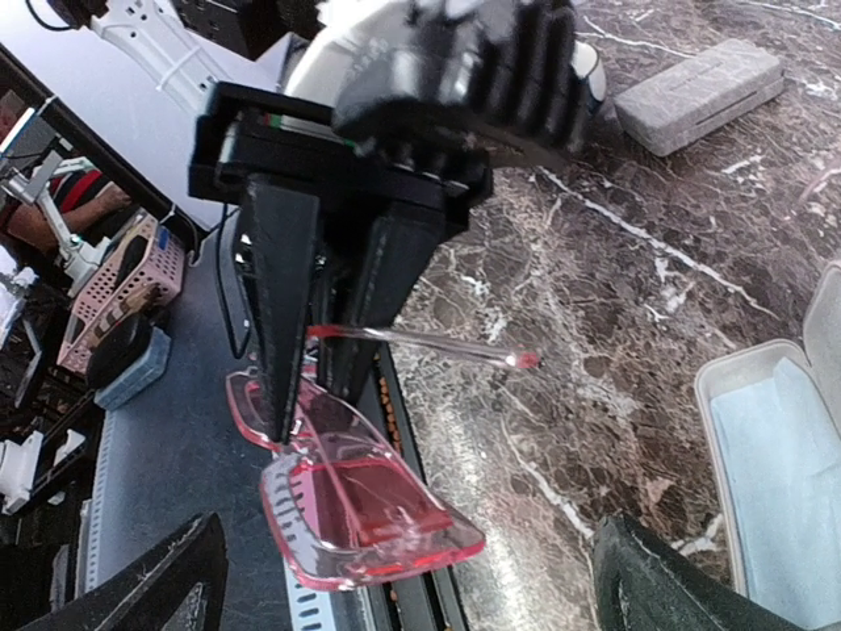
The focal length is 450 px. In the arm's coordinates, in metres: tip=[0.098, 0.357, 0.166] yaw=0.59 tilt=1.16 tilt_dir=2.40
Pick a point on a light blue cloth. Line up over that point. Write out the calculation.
Light blue cloth: at (778, 434)
Going straight down, the gripper lands at: (410, 545)
Error right in the picture ≈ 0.135 m
Error up in the picture ≈ 0.042 m
Picture right, in the arm's axes = (cos(yaw), sin(yaw)) = (cos(0.59), sin(0.59)) = (0.831, 0.556)
Picture up, in the arm's axes = (-sin(yaw), cos(yaw)) = (-0.556, 0.831)
Move = error right * picture right + error up * picture up = 0.135 * (0.831, 0.556) + 0.042 * (-0.556, 0.831) = (0.089, 0.110) m
Target = tip + move = (0.098, 0.357) + (0.089, 0.110) = (0.187, 0.467) m
Length of the move = sqrt(0.089^2 + 0.110^2) = 0.141 m
Already lined up (within 0.02 m)? 0.141 >= 0.02, so no
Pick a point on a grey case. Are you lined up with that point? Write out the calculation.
Grey case: at (716, 86)
Going straight down, the gripper lands at: (410, 545)
Error right in the picture ≈ 0.221 m
Error up in the picture ≈ 0.299 m
Picture right, in the arm's axes = (cos(yaw), sin(yaw)) = (cos(0.59), sin(0.59)) = (0.831, 0.556)
Picture up, in the arm's axes = (-sin(yaw), cos(yaw)) = (-0.556, 0.831)
Move = error right * picture right + error up * picture up = 0.221 * (0.831, 0.556) + 0.299 * (-0.556, 0.831) = (0.017, 0.371) m
Target = tip + move = (0.098, 0.357) + (0.017, 0.371) = (0.115, 0.728) m
Length of the move = sqrt(0.017^2 + 0.371^2) = 0.371 m
Lined up (within 0.02 m)? 0.371 >= 0.02, so no
